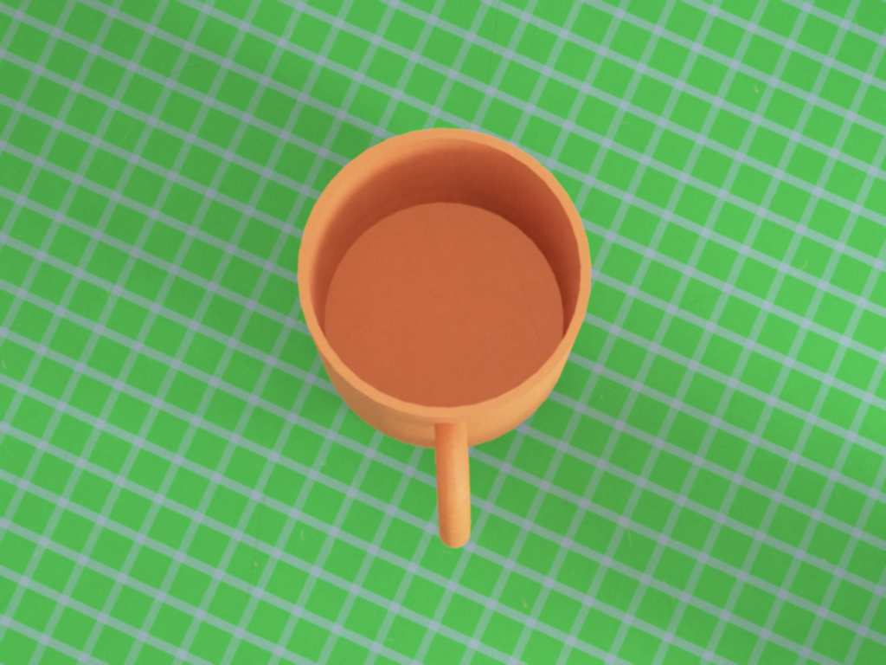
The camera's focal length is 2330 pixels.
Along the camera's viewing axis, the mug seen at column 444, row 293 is 0.81 meters out.
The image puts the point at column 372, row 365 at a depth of 0.81 meters.
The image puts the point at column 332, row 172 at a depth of 0.82 meters.
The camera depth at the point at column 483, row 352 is 0.81 meters.
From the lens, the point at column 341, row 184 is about 0.71 meters away.
